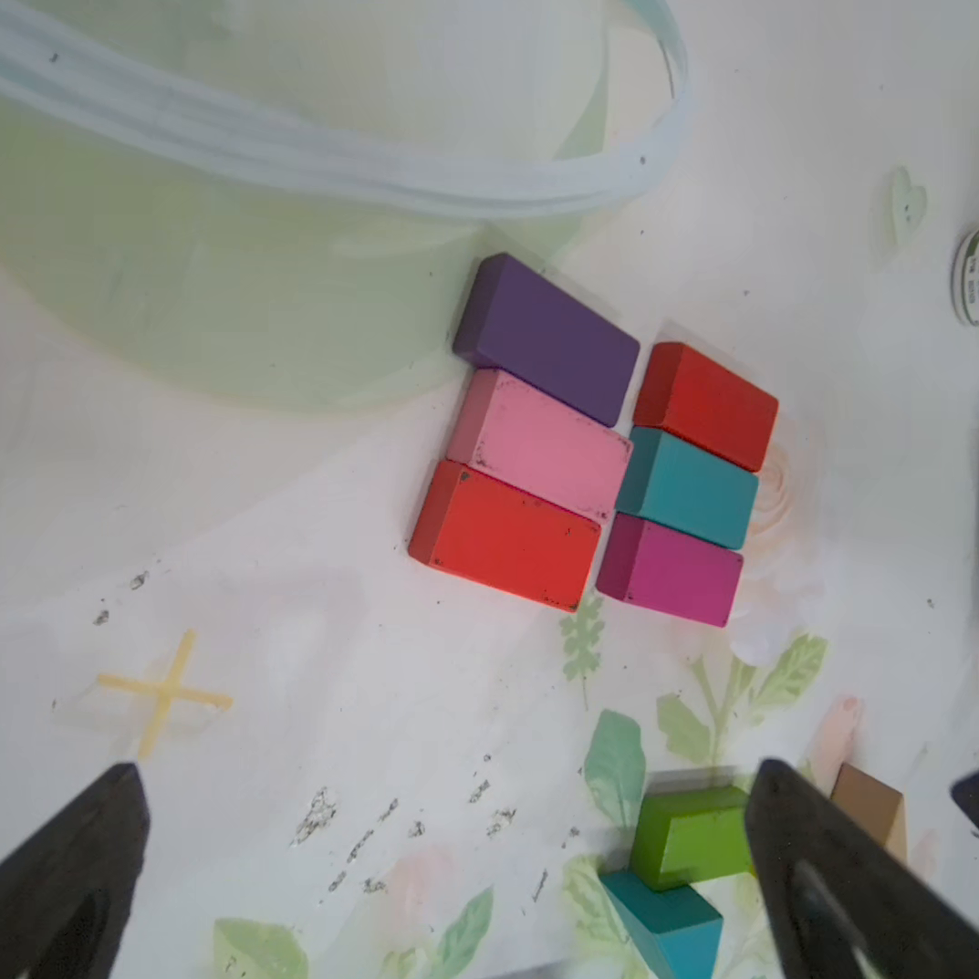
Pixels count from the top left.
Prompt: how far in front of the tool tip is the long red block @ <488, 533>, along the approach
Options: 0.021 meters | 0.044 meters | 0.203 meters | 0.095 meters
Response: 0.095 meters

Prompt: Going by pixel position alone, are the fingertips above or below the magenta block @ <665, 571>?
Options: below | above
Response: below

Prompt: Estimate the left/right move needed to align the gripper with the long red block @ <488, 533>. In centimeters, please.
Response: Right by 1.0 centimeters.

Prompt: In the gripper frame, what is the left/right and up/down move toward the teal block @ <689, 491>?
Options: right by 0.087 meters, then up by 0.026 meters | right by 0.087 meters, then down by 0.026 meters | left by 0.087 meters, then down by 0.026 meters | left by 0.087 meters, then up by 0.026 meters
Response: right by 0.087 meters, then down by 0.026 meters

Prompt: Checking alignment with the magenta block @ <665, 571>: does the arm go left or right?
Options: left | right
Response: right

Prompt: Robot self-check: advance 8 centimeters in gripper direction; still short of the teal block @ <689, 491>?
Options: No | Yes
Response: Yes

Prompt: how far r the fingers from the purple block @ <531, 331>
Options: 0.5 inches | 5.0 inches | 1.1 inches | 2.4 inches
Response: 5.0 inches

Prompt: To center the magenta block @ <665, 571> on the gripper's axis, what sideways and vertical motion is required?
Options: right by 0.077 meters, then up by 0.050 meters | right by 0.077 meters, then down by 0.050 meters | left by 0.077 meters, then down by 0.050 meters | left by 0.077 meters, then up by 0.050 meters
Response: right by 0.077 meters, then down by 0.050 meters

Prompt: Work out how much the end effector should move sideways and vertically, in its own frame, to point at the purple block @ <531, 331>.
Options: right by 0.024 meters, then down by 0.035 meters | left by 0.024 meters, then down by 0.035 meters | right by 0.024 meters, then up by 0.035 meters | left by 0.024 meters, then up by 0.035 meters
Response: right by 0.024 meters, then up by 0.035 meters

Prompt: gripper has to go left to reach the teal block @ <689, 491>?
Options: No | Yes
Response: No

